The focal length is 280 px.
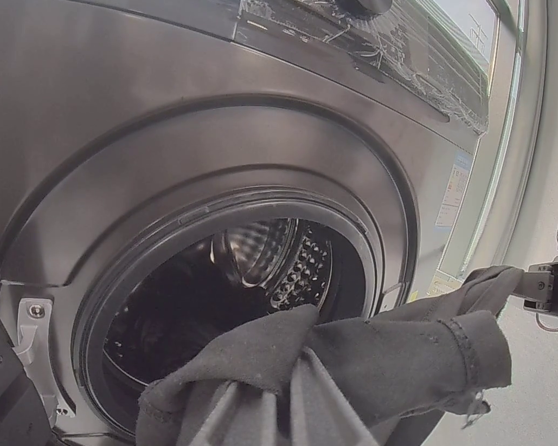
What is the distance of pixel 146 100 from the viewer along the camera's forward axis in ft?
0.44

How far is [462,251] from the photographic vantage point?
1.79m

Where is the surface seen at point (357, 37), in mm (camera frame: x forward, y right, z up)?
(175, 58, 134)

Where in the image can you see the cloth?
[365,350]

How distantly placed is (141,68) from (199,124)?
0.153 ft

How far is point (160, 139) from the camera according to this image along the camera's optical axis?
0.495 feet

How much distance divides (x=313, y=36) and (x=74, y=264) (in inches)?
8.47

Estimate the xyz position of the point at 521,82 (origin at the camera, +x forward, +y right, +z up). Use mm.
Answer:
(1463, 1740, 961)

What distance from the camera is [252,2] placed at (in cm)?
13.5

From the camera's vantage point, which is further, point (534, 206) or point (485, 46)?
point (534, 206)

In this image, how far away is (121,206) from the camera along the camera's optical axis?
0.16 meters

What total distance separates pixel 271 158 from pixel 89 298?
15.8 centimetres

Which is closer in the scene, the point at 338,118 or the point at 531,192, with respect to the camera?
the point at 338,118

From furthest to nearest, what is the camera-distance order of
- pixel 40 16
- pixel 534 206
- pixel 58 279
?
pixel 534 206, pixel 58 279, pixel 40 16

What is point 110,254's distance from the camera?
0.16 m

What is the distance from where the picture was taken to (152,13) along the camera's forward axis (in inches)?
4.59

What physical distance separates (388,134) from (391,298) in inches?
8.83

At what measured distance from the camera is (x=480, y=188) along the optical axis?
5.501 ft
